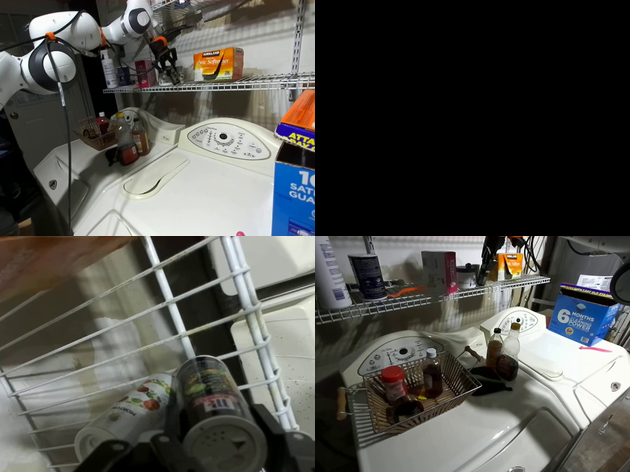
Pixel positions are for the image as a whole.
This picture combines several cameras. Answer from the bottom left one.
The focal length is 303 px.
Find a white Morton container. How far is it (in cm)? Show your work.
Position in the image: (132, 411)
Opposite edges: (77, 458), (170, 392)
Size in pixels = √((170 - 77)² + (458 - 392)²) = 114 px
Actual size ≈ 7.5 cm
Depth = focal length × actual size / size in pixels = 303 × 7.5 / 114 = 19.9 cm
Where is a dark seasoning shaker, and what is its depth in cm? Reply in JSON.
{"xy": [210, 390], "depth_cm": 16.4}
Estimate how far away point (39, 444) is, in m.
0.41
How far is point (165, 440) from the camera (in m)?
0.12
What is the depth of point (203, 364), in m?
0.20
